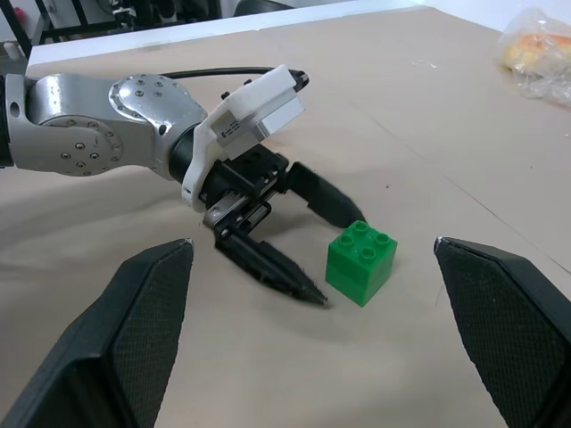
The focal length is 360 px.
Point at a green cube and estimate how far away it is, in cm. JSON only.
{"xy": [361, 254], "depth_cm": 20.1}
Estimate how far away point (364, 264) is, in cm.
20.1
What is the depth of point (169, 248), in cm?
8.6
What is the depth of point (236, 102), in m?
0.176
